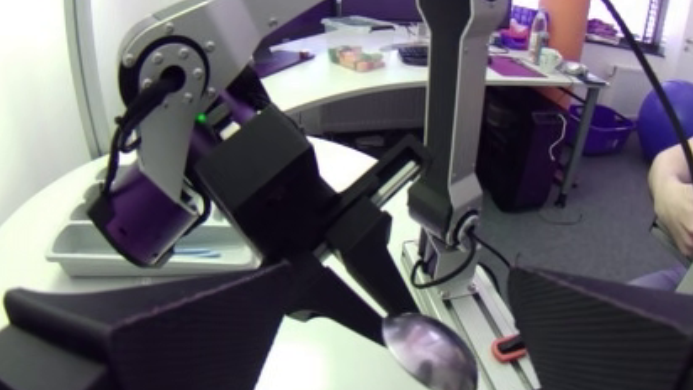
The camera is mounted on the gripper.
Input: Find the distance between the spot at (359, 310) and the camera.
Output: around 171 millimeters
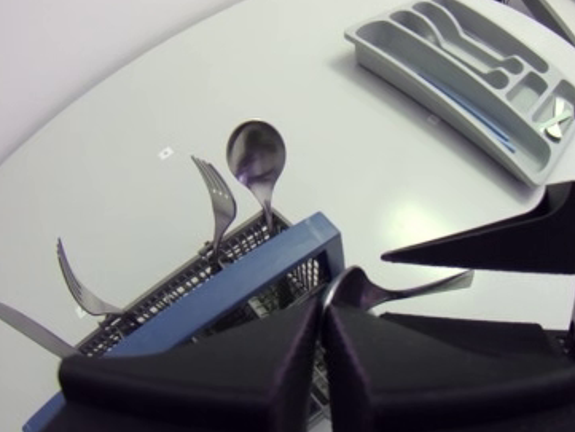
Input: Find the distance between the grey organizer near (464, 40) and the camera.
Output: around 535 millimeters
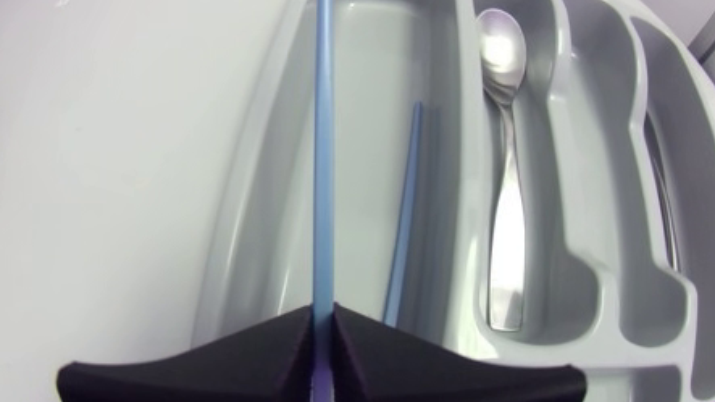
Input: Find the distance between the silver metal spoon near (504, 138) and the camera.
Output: around 196 millimeters
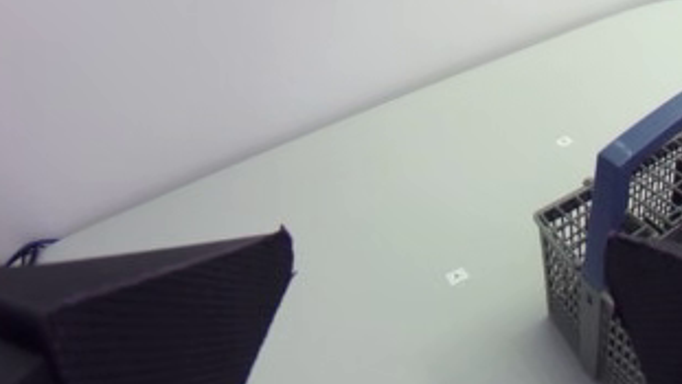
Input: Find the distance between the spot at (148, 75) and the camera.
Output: around 667 millimeters
